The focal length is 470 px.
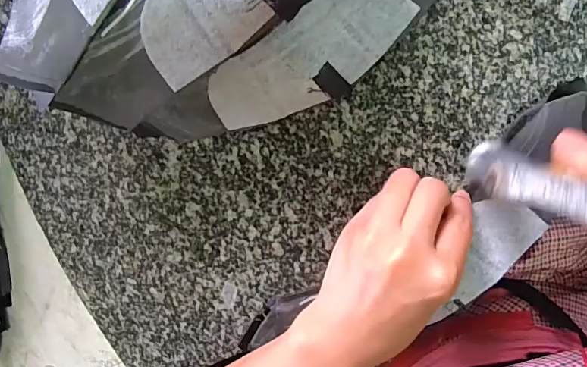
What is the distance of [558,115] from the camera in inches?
10.47

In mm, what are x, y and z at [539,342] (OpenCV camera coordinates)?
(235, 159, 390)

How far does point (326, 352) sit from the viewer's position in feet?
0.85

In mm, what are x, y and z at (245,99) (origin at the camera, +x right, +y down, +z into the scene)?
(-31, -52, 290)

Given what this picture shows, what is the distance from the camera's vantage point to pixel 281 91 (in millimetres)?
278

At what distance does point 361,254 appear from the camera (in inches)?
9.76

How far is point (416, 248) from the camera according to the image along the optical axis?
0.23m

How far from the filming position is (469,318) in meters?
0.42

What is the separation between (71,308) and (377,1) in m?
0.41

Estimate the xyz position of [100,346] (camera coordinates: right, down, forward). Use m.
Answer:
(-0.207, 0.172, 0.443)

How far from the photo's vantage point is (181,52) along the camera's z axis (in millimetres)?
245

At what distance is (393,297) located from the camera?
0.777 feet

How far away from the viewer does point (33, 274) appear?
0.45 metres
